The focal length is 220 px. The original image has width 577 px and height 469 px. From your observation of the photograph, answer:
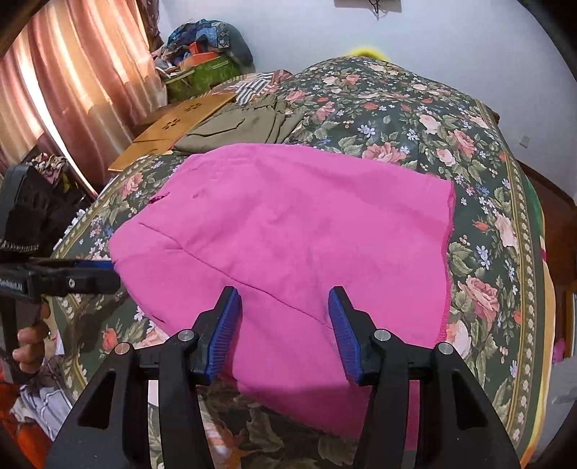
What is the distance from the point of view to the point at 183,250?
0.147 meters

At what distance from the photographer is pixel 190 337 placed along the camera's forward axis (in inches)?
2.89

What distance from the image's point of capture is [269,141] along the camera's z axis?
1.073 feet

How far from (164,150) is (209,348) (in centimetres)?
66.6

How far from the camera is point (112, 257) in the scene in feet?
0.482

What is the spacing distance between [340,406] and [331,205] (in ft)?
0.453

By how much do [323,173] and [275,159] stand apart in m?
0.050

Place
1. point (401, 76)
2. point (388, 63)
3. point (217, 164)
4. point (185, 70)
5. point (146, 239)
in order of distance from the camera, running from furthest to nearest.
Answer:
point (185, 70) → point (388, 63) → point (401, 76) → point (217, 164) → point (146, 239)

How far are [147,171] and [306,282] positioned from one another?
359mm

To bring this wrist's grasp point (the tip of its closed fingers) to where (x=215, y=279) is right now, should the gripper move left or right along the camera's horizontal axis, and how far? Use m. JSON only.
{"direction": "left", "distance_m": 0.041}

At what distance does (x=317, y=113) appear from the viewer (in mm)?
341

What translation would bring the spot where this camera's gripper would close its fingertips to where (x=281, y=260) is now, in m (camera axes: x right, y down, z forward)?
(-0.001, -0.023, 0.008)

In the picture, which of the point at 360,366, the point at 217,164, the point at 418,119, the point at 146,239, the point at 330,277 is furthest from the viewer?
the point at 418,119

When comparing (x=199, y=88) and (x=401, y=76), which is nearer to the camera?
(x=401, y=76)

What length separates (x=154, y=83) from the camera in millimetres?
1228

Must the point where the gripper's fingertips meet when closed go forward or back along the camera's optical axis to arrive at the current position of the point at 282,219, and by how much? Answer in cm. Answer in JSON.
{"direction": "forward", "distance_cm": 3.0}

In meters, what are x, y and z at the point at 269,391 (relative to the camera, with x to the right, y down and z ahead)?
(-0.006, 0.072, 0.087)

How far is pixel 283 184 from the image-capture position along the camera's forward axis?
185mm

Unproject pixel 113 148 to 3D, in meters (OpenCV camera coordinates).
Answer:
(-1.216, -0.653, 1.162)

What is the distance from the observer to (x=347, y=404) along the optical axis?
0.079m

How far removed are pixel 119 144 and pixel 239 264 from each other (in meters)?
1.720

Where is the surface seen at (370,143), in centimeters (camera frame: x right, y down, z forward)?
(13.1, -14.1, 29.0)

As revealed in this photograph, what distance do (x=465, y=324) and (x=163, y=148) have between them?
0.764 m

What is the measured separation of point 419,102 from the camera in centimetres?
31.7

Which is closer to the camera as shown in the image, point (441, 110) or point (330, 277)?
point (330, 277)

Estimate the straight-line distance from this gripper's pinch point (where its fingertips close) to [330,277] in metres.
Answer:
0.031

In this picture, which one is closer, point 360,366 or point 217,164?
point 360,366
